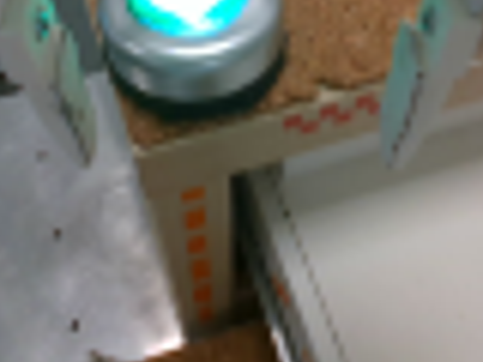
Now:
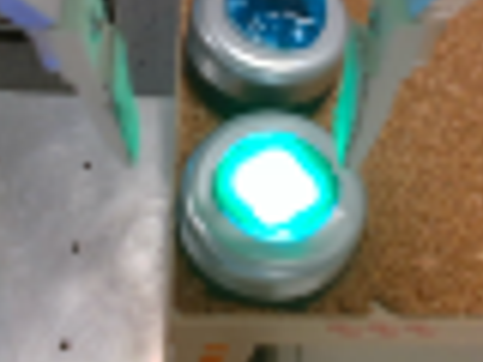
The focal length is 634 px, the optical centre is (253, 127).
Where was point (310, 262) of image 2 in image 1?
[240, 44]
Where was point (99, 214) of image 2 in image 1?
[69, 196]
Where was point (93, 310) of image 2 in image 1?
[92, 285]
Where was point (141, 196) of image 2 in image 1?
[105, 167]
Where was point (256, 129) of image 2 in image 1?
out of view
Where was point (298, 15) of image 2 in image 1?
out of view
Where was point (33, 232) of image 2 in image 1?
[9, 233]
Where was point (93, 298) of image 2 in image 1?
[89, 274]
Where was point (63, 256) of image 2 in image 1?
[46, 245]
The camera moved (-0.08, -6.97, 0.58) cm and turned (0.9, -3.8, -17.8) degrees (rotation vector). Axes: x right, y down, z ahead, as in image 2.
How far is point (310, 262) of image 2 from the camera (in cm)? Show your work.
Same point in image 1: (240, 44)
Lens distortion: small
Corrected for the turn = (240, 44) rotated by (-0.9, 3.8, 17.8) degrees = (306, 60)
Disparity in y = 60 − 262 = -202 px
Pixels from centre = 60 − 127 = -67 px
Depth = (focal length × move down − pixels from centre × move ahead) ÷ disparity = (634 × (-6.97) − (-67) × 0.58) ÷ (-202) = (-4418.98 − (-38.86)) ÷ (-202) = -4380.12 ÷ (-202) = 21.7 cm
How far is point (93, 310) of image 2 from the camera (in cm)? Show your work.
Same point in image 1: (92, 285)
Lens distortion: small
Corrected for the turn = (92, 285) rotated by (-0.9, 3.8, 17.8) degrees = (94, 243)
Disparity in y = 243 − 310 = -67 px
Pixels from centre = 243 − 127 = 116 px
Depth = (focal length × move down − pixels from centre × move ahead) ÷ disparity = (634 × (-6.97) − 116 × 0.58) ÷ (-67) = (-4418.98 − 67.28) ÷ (-67) = -4486.26 ÷ (-67) = 67.0 cm
